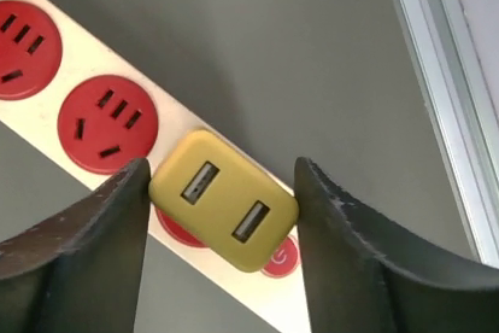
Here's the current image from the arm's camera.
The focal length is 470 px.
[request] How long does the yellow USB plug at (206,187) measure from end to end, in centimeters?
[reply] Approximately 3.9cm.
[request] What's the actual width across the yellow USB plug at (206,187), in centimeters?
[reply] Approximately 2.6cm.
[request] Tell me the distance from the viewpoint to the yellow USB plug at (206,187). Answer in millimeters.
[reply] Approximately 132mm.
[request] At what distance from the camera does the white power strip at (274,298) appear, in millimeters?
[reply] Approximately 177mm.
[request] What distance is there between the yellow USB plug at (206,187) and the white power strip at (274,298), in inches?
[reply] Approximately 2.8in.
